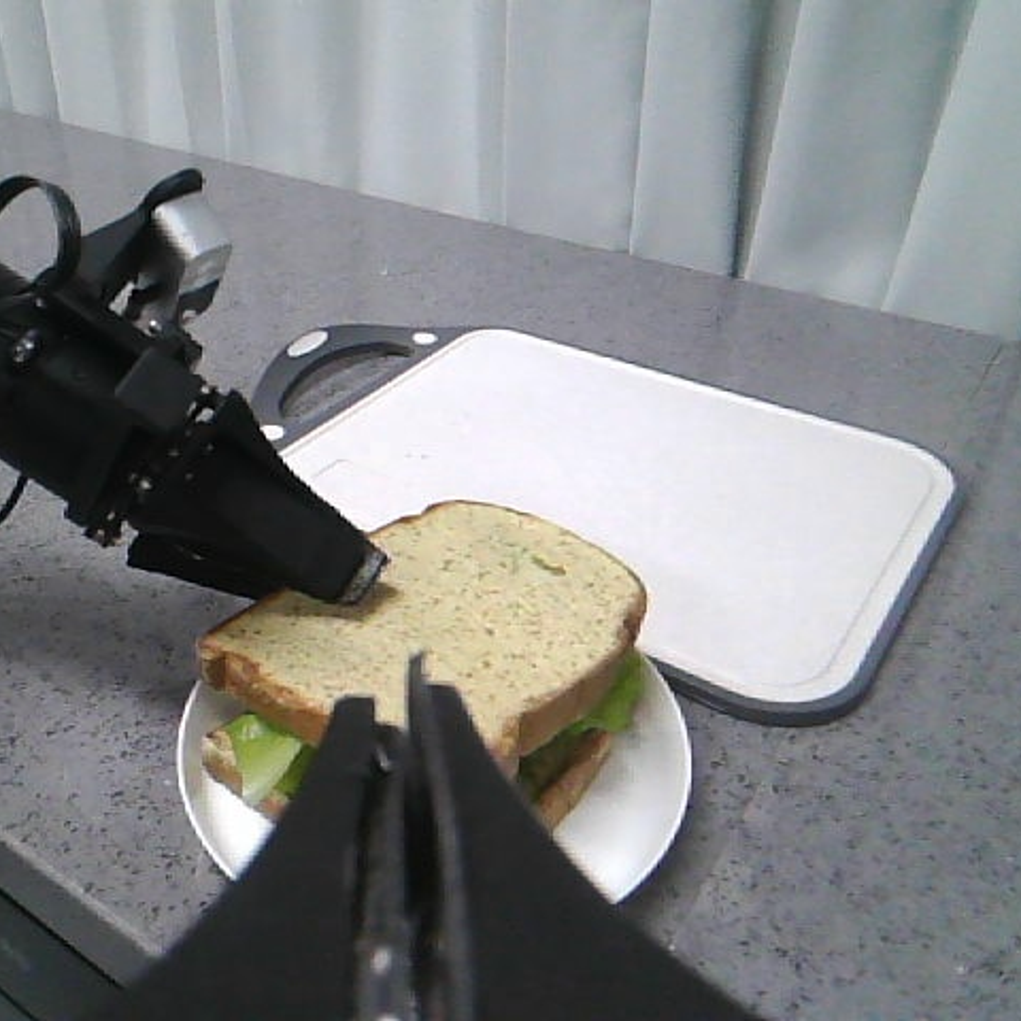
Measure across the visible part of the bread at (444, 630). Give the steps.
Actual size ≈ 13.0 cm
Edges: (258, 602), (620, 657)
Size in pixels = √((620 − 258)² + (657 − 602)²) = 366 px
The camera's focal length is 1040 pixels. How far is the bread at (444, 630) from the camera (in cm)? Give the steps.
Distance from the camera = focal length × actual size / size in pixels = 1040 × 13.0 / 366 = 36.9 cm
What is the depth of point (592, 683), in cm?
33.8
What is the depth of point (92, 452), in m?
0.333
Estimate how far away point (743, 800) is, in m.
0.378
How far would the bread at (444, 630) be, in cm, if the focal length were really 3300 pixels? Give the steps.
Distance from the camera = focal length × actual size / size in pixels = 3300 × 13.0 / 366 = 117.2 cm
